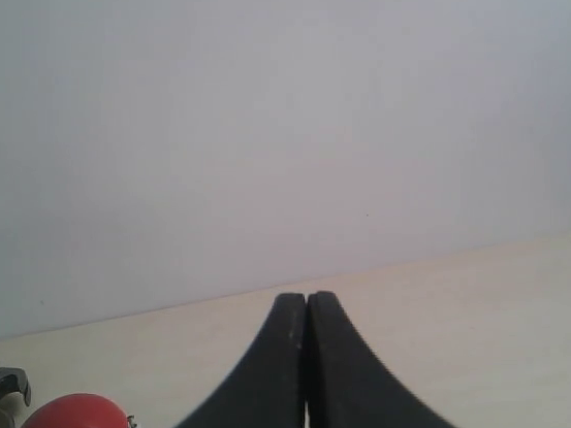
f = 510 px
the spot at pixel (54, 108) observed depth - 620 millimeters
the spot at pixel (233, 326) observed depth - 640 millimeters
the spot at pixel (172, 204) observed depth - 668 millimeters
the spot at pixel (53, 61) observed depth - 597 millimeters
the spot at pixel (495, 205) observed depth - 682 millimeters
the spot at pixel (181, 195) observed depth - 663 millimeters
